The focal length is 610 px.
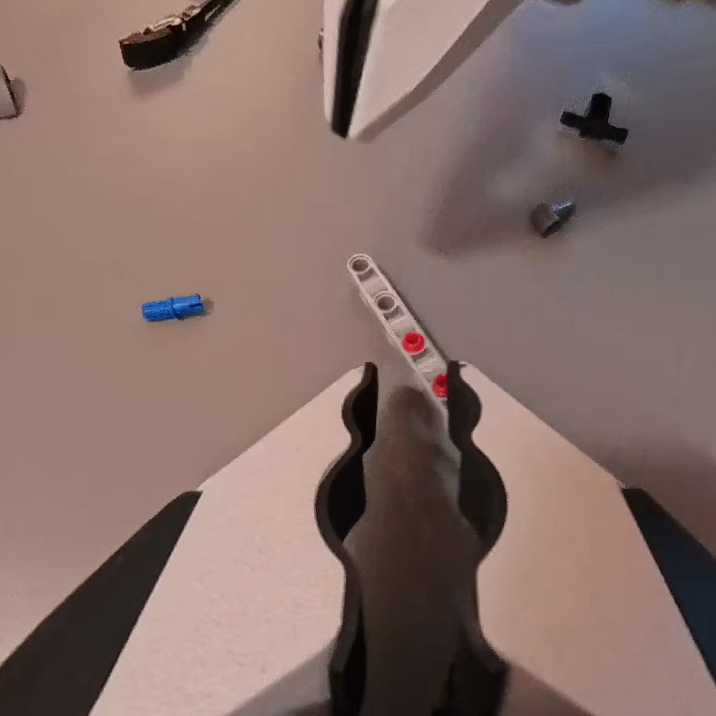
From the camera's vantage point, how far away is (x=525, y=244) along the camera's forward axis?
0.201 metres

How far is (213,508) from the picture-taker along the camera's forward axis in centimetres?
9.1

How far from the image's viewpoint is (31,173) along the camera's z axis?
19.9 cm

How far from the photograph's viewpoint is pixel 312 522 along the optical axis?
0.285 feet

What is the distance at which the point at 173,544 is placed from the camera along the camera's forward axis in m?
0.085

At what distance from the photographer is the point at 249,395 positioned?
17.0 cm

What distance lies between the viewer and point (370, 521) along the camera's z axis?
156 mm

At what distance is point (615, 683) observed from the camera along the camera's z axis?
2.36 inches
